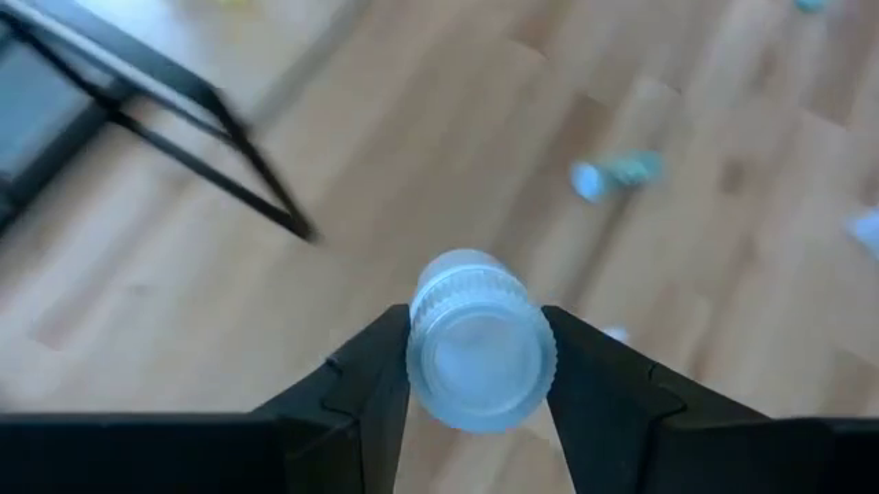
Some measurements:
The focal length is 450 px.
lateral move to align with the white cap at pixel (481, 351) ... left by 0.2 centimetres
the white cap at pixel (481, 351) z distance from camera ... 9.1 centimetres
